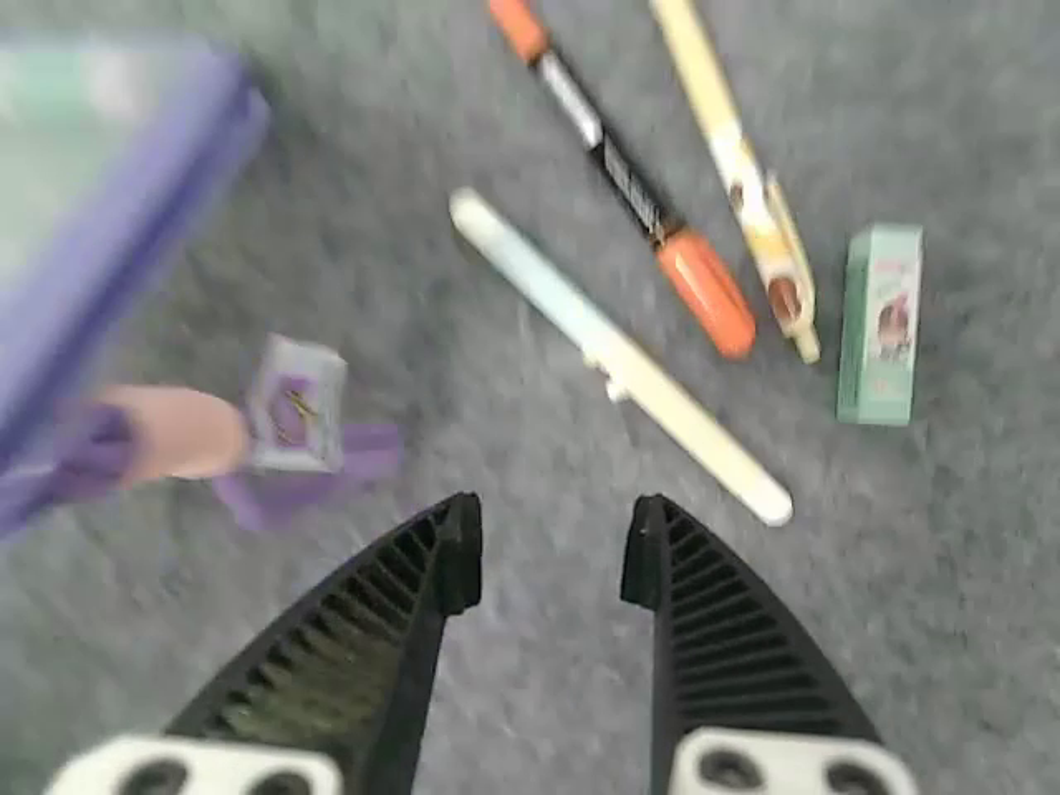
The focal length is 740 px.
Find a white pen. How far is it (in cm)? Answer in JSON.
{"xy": [615, 356], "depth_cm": 23.1}
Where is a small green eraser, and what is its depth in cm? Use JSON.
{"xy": [880, 323], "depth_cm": 22.7}
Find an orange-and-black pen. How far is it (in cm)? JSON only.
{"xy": [621, 174], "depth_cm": 23.6}
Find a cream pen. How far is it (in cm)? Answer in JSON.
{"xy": [739, 181], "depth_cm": 23.3}
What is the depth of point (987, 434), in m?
0.241
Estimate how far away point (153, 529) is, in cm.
23.7
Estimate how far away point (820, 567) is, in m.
0.240
